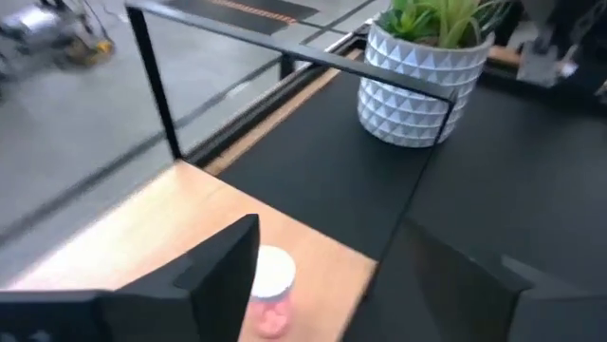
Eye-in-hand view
depth reading for pixel (516,106):
45.6 centimetres
farther one between pixel (106,269) and the pink-pill bottle near (268,296):
Pixel (106,269)
pixel (234,299) camera distance:
8.1 centimetres
estimated depth of pixel (89,84):
200.5 centimetres
lens-to-pixel (469,168) distance:
35.6 centimetres
pixel (312,24) depth value:
288.9 centimetres
real distance the pink-pill bottle near (268,296) to pixel (234,299):
6.9 centimetres
